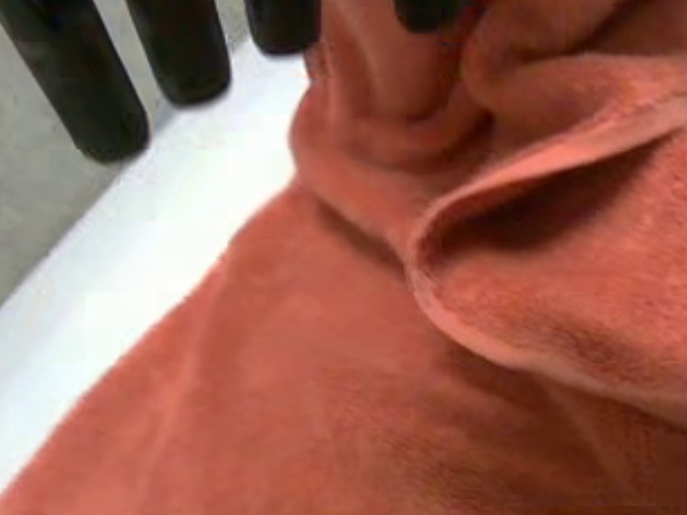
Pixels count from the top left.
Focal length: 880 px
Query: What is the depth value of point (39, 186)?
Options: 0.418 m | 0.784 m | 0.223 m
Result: 0.784 m
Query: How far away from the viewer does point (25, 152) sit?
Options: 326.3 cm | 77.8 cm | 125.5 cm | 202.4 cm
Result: 77.8 cm
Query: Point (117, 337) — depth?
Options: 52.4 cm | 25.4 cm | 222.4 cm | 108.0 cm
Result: 52.4 cm
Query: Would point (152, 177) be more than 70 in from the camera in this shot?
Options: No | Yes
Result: No
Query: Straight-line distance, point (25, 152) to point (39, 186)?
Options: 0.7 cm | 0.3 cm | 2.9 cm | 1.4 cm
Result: 2.9 cm
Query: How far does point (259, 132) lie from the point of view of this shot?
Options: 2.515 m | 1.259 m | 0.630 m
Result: 0.630 m
